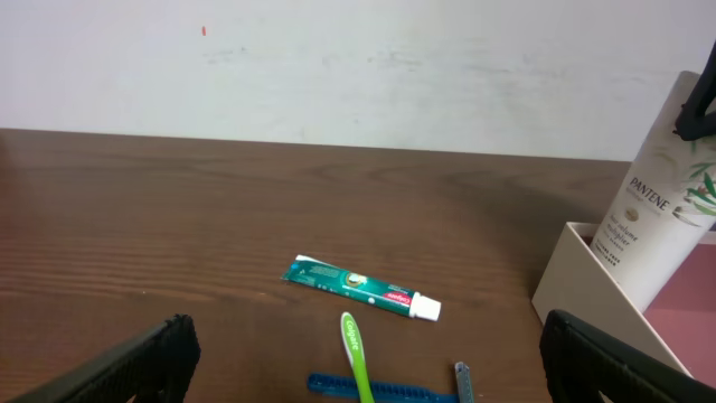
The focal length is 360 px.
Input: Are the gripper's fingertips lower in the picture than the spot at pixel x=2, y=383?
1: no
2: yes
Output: 1
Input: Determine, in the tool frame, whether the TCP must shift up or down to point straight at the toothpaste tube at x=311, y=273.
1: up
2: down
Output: 2
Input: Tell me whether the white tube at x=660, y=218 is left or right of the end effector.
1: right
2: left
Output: 1
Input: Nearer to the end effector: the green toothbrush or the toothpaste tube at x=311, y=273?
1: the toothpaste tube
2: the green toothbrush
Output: 2
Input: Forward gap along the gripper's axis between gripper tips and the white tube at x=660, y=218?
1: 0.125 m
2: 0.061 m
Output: 1
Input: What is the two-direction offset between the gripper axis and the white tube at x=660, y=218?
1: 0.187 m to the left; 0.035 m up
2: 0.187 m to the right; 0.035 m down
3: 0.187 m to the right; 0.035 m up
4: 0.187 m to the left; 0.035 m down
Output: 2
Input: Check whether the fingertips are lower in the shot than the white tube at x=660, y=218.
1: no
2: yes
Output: 2
